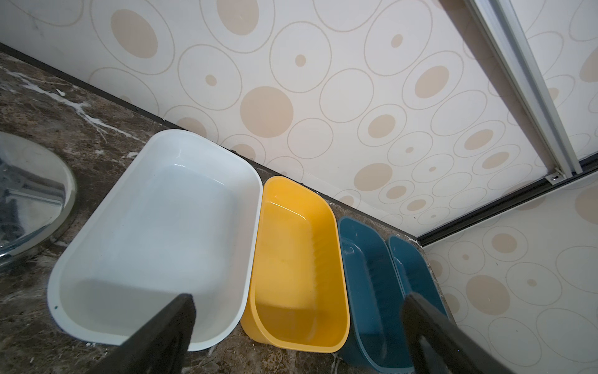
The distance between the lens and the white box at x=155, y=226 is 27.7 cm.
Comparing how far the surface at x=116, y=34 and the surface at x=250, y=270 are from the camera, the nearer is the surface at x=250, y=270.
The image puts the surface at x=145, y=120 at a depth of 35.4 cm.
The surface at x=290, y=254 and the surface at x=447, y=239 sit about 70.2 cm from each other.
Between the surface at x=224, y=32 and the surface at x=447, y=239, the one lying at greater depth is the surface at x=447, y=239.
